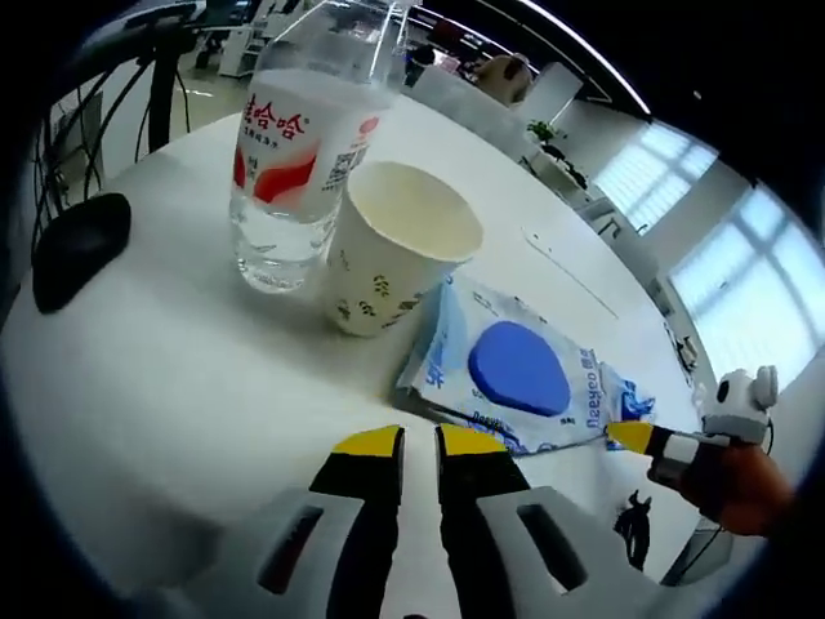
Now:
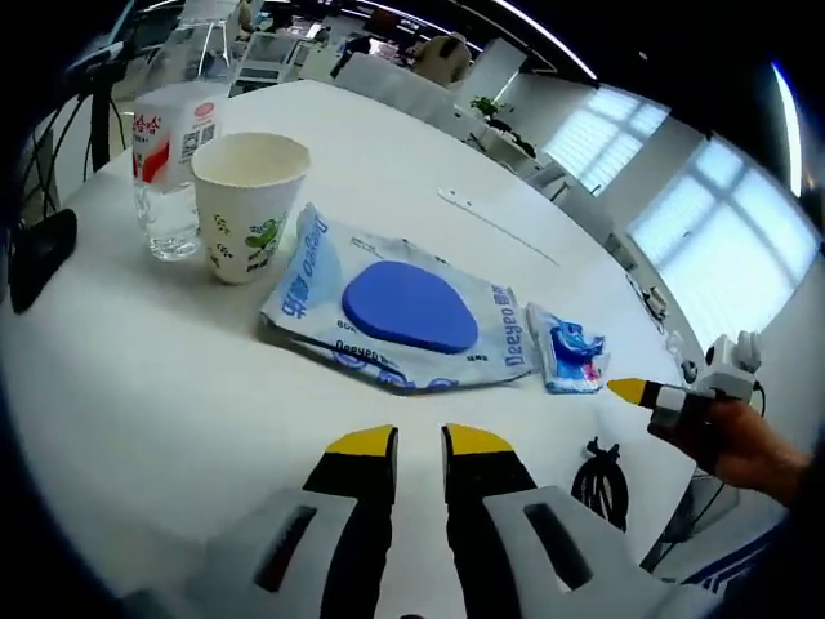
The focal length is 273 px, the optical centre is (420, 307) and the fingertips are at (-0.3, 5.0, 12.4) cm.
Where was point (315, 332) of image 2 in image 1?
[455, 403]
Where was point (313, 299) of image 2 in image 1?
[447, 364]
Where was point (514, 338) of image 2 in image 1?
[595, 402]
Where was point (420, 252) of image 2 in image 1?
[528, 311]
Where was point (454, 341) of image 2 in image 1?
[553, 405]
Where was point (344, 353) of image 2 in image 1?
[478, 423]
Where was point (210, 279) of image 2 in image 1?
[325, 326]
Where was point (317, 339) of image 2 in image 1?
[457, 411]
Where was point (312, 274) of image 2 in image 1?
[447, 336]
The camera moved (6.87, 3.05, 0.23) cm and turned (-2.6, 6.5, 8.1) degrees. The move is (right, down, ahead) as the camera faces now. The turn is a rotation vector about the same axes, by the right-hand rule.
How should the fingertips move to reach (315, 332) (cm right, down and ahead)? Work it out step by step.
In image 1: (455, 403)
Lens distortion: small
Without the rotation = (455, 403) rotated by (2.6, -6.5, -8.1) degrees = (436, 385)
Parallax in x = 436 - 315 = 121 px
Pixels from centre = 436 - 420 = 16 px
Depth = (focal length × move right - pixels from centre × move ahead) / parallax = (273 × 6.87 - 16 × 0.23) / 121 = (1875.51 - 3.68) / 121 = 1871.83 / 121 = 15.5 cm
Right of the camera ≈ -6.4 cm
Down from the camera ≈ 1.5 cm
Offset = (right, down, depth) - fingertips = (-6.4, 1.5, 15.5) - (-0.3, 5.0, 12.4) = (-6.1, -3.5, 3.1) cm
Between the fingers? no
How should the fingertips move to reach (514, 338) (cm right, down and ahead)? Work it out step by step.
In image 1: (595, 402)
Lens distortion: too large to triangulate
Depth by eye ≈ 22.8 cm
Right of the camera ≈ 8.3 cm
Down from the camera ≈ 2.8 cm
Offset = (right, down, depth) - fingertips = (8.3, 2.8, 22.8) - (-0.3, 5.0, 12.4) = (8.6, -2.2, 10.4) cm
Between the fingers? no
